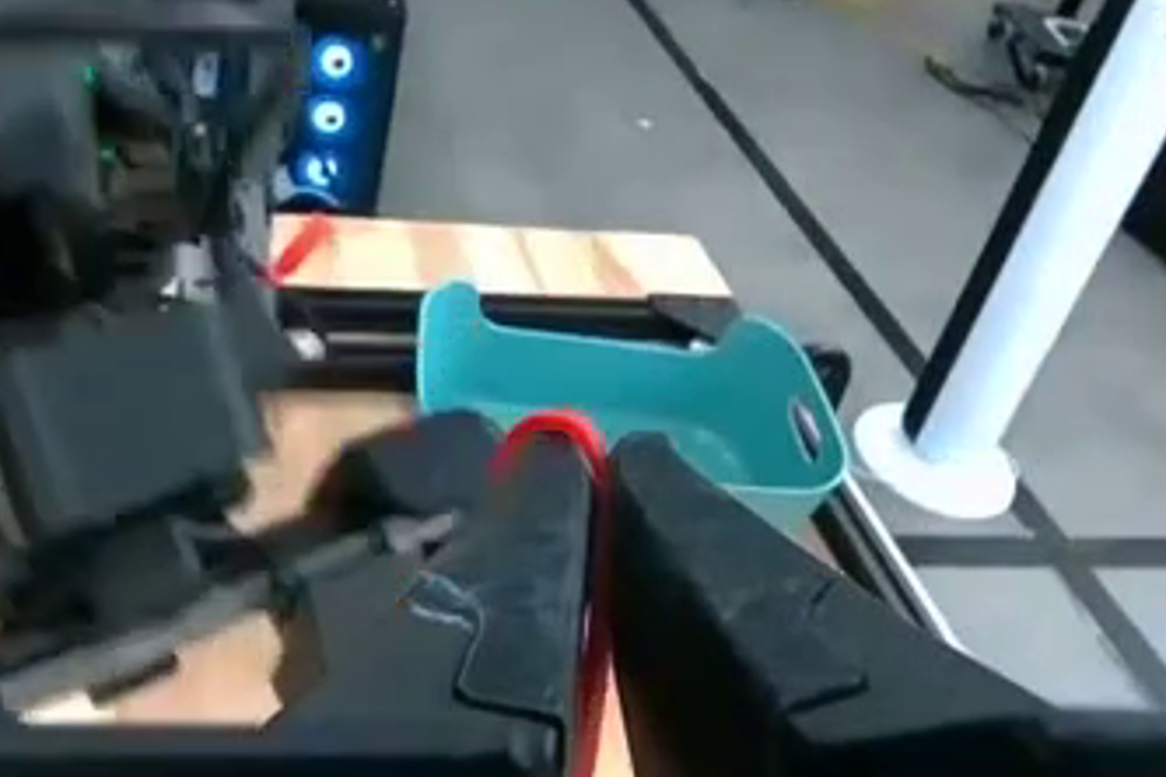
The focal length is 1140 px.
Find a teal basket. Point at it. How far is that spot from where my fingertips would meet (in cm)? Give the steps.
Where the fingertips would meet: at (612, 491), depth ≈ 10.9 cm
Teal basket: at (730, 397), depth ≈ 62.6 cm
Ahead = object depth - fingertip depth = 62.6 - 10.9 = 51.7 cm
Right of the fingertips ≈ 11.5 cm
Down from the fingertips ≈ 3.6 cm
Straight-line distance = sqrt(ahead^2 + right^2 + down^2) = sqrt(51.7^2 + 11.5^2 + 3.6^2) = 53.1 cm
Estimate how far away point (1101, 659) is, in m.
1.702
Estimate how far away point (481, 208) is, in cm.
249.7
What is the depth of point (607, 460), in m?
0.097
